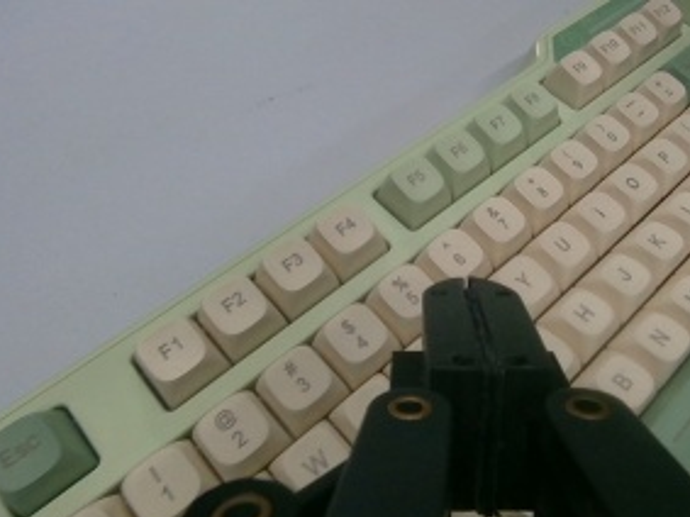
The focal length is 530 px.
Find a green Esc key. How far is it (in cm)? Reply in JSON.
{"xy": [37, 457], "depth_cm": 11.8}
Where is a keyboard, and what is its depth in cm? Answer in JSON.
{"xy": [676, 184], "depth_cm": 18.2}
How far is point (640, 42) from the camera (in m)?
0.209
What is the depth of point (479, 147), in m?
0.173
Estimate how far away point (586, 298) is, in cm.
15.1
